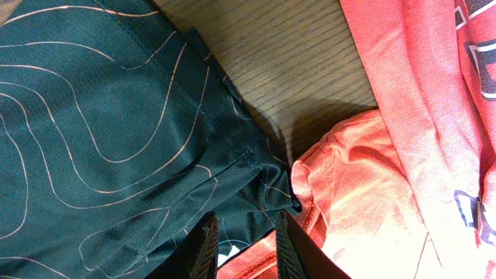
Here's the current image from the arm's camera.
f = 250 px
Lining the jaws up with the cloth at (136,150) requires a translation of 0.065m left and 0.002m up.
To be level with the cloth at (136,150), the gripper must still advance 0.061m.
